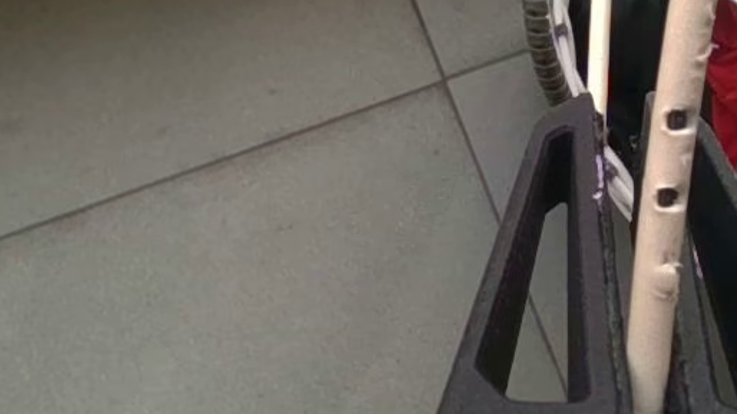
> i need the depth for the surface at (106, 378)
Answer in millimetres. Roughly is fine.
784
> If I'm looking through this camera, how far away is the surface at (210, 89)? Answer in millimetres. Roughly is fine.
803
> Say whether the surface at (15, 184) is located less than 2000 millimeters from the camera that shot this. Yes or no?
Yes.
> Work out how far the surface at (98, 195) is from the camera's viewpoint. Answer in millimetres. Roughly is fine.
796
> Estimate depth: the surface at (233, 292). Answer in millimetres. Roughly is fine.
790
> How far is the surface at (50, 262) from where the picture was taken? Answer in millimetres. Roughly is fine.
791
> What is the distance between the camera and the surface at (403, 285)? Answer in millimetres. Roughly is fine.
792
